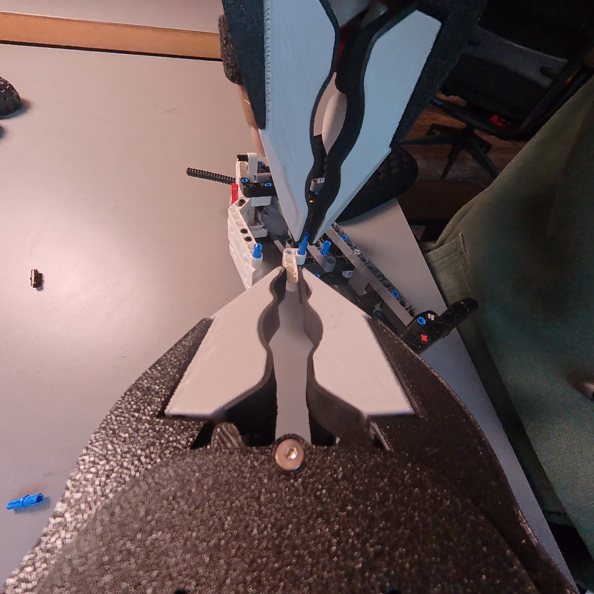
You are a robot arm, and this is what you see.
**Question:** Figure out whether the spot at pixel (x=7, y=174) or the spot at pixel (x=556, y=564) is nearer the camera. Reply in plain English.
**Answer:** The spot at pixel (x=556, y=564) is the nearer one.

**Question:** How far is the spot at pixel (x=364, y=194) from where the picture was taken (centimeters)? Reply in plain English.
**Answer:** Close to 27.3 cm.

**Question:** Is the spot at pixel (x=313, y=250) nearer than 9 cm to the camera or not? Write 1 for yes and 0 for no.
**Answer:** 0

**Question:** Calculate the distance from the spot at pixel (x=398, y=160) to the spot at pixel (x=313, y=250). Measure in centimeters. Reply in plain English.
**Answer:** My estimate is 21.9 cm.

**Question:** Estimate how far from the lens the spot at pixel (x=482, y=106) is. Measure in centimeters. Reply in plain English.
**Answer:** Looks like 117.7 cm.

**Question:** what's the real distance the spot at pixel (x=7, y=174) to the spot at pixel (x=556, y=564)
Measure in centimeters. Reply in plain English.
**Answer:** About 54.5 cm apart.

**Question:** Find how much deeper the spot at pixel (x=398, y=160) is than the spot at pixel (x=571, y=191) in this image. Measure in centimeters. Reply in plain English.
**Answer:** Just about 14.4 cm.

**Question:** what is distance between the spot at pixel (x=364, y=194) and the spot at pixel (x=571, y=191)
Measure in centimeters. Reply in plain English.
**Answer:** About 15.8 cm.

